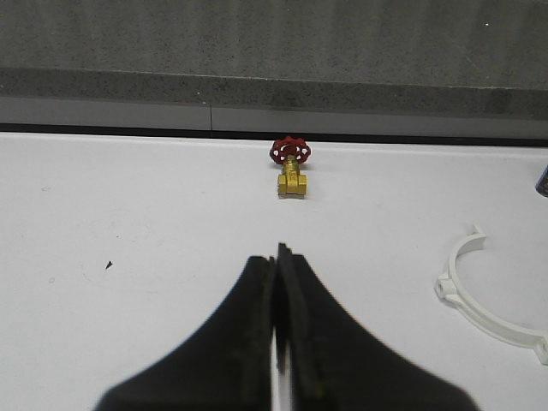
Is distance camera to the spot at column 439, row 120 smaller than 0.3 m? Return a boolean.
false

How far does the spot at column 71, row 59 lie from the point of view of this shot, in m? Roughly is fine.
0.54 m

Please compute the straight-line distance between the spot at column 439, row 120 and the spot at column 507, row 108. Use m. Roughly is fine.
0.08 m

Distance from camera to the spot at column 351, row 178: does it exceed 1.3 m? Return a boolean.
false

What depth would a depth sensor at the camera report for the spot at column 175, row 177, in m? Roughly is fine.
0.53 m

